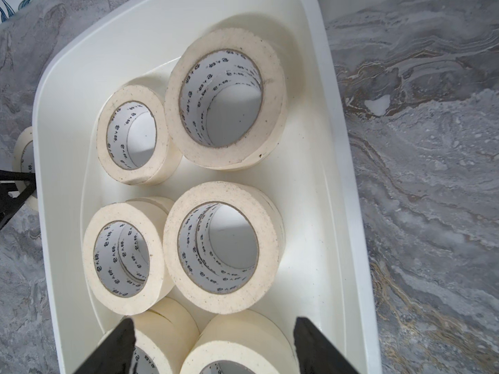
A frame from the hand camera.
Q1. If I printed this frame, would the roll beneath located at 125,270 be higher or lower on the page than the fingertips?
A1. higher

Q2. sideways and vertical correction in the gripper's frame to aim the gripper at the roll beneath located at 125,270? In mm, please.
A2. 123 to the left / 126 down

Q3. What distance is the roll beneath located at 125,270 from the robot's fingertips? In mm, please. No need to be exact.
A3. 247

